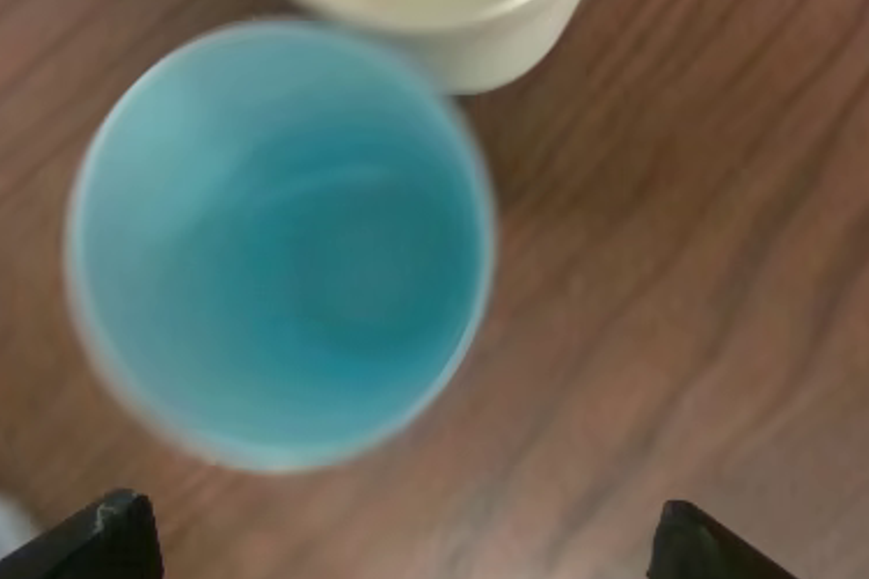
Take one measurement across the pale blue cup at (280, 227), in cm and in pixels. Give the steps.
Physical size ≈ 7.6 cm
Edge pixels: (280, 24), (280, 468)
Size in pixels = 468 − 24 = 444 px
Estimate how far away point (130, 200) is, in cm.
14.2
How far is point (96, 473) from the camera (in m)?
0.227
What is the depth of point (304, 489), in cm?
21.5
